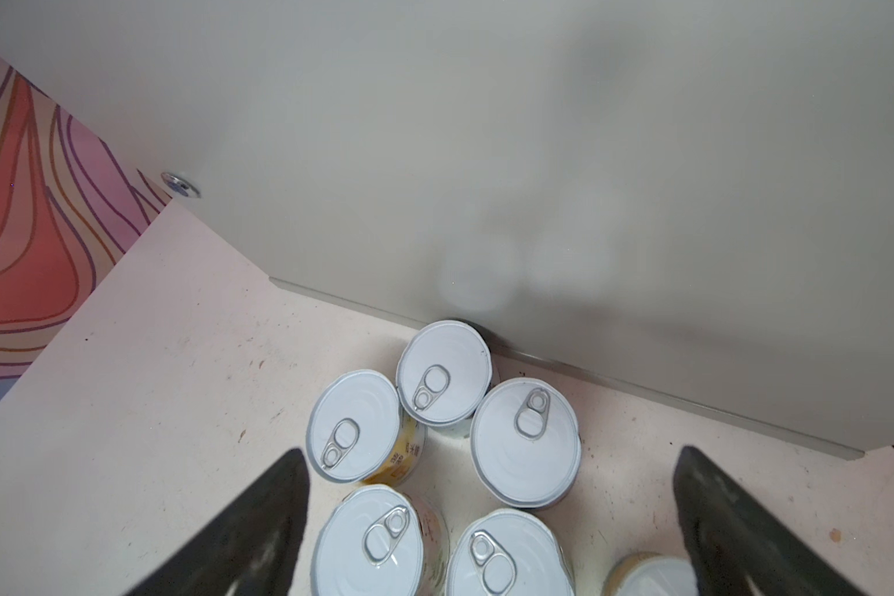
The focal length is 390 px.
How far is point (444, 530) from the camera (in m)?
0.288
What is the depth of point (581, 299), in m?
0.223
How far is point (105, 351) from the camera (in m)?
0.452
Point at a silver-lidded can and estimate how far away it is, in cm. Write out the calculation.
Position in the image: (509, 558)
Edge pixels: (453, 552), (563, 552)
Size in pixels = 563 − 453 = 110 px
Physical size ≈ 6.6 cm
Distance = focal length × physical size / size in pixels = 390 × 6.6 / 110 = 23.4 cm
